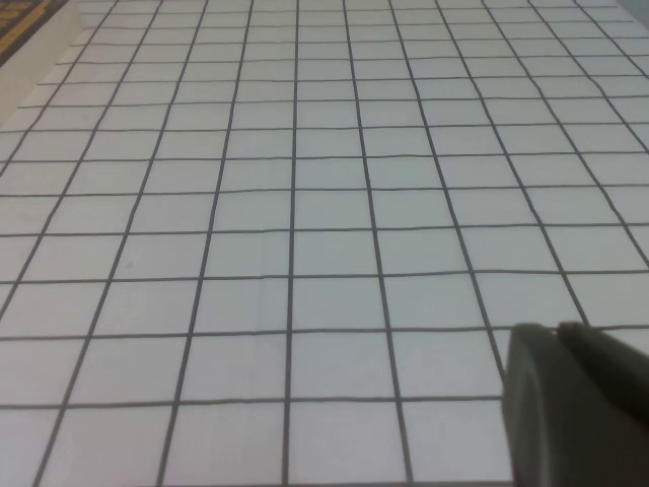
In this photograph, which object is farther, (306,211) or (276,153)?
(276,153)

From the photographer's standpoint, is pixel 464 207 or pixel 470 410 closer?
pixel 470 410

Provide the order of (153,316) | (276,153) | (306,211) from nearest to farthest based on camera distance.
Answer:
(153,316) < (306,211) < (276,153)

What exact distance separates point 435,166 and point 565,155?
0.09m

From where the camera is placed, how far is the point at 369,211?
37.2 cm

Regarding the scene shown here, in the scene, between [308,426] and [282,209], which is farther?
[282,209]

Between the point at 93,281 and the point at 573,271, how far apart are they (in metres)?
0.26

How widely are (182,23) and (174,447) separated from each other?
474 mm

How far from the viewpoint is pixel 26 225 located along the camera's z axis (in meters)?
0.36

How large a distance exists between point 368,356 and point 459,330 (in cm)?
4.8

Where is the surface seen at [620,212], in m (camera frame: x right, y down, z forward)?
(0.181, -0.023, 0.368)

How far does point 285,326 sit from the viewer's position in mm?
301

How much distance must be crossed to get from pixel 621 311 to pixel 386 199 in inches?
5.69

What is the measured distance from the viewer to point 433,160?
41.4 centimetres

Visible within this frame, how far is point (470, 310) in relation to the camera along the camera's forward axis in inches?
12.12

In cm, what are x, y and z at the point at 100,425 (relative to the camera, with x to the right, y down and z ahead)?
(-9.1, 7.4, 26.0)

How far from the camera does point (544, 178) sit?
1.301 feet

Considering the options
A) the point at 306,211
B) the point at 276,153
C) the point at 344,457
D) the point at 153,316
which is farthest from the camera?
the point at 276,153

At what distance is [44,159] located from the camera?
42.1cm

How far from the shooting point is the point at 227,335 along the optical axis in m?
0.30

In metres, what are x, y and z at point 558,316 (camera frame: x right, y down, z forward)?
(0.119, 0.032, 0.305)

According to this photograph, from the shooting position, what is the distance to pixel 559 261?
0.34 metres

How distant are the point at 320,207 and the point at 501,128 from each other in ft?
0.53
